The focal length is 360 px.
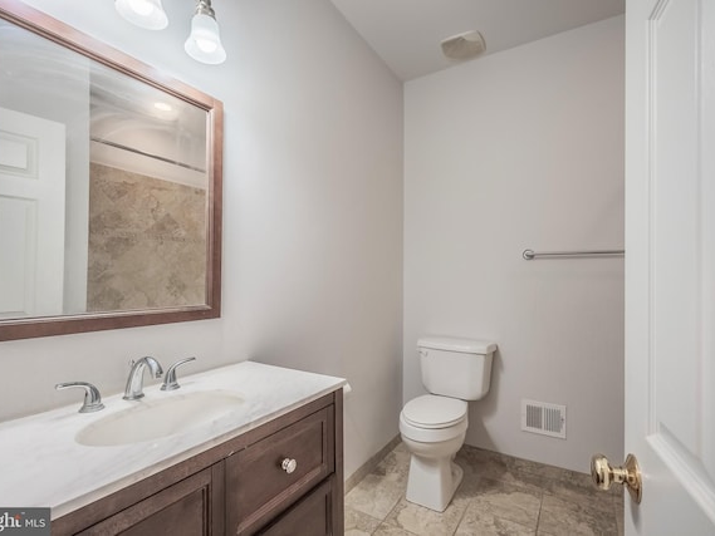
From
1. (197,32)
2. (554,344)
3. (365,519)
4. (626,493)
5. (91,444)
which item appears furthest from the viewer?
(554,344)

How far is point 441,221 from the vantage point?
2.45m

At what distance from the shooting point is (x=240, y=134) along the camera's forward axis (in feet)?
4.57

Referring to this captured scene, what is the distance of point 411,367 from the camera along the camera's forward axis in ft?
8.38

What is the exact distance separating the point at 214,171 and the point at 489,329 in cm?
183

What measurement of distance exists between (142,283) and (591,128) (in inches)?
91.7

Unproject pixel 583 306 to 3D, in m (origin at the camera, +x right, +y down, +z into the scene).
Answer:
(1.30, 0.22, 2.01)

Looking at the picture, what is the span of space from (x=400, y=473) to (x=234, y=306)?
1.48m

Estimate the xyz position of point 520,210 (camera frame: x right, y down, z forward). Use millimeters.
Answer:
(1014, -358, 2191)

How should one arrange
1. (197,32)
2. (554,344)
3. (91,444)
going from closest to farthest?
1. (91,444)
2. (197,32)
3. (554,344)

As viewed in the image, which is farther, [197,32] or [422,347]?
[422,347]

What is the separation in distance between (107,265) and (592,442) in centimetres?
245

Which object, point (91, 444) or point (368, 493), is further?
point (368, 493)

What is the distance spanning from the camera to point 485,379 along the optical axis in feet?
7.00

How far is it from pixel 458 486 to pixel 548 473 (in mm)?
570

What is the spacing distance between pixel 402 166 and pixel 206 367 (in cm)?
192

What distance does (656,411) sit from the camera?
0.53 metres

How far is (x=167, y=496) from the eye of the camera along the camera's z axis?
2.20 feet

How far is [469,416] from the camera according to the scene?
2.35 meters

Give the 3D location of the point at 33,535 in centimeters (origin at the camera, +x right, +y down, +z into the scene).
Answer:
(-47, 39, 53)

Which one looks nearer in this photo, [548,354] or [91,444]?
[91,444]

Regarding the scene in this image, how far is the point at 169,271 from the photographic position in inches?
46.3

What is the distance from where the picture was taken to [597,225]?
6.50ft
